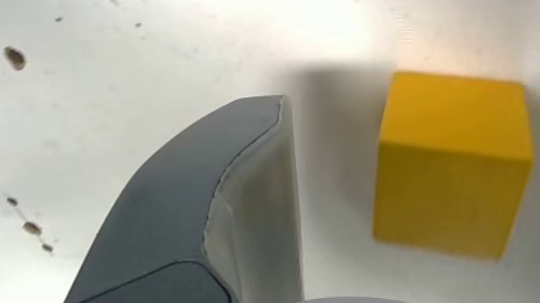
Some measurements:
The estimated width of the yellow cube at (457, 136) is 4 centimetres.
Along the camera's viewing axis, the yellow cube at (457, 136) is 14 centimetres out.
